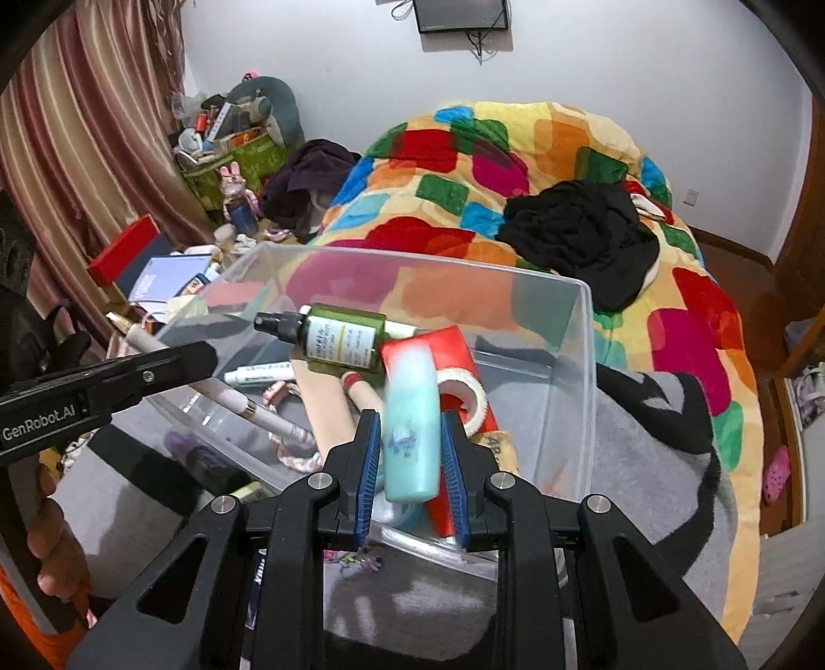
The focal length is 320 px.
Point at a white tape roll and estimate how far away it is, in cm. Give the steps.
Location: (457, 382)
Opposite edges: (446, 368), (482, 423)
Apparent size = √((482 − 446)² + (423 − 368)²) = 66 px
Physical size ≈ 3.4 cm
Distance = focal length × physical size / apparent size = 320 × 3.4 / 66 = 16.5 cm
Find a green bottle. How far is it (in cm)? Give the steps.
Location: (345, 338)
Opposite edges: (327, 364), (337, 307)
Apparent size = √((337 − 327)² + (364 − 307)²) = 58 px
Physical size ≈ 3.7 cm
Distance = focal length × physical size / apparent size = 320 × 3.7 / 58 = 20.4 cm
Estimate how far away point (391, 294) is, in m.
0.226
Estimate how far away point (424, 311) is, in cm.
22.5
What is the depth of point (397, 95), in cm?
122.5
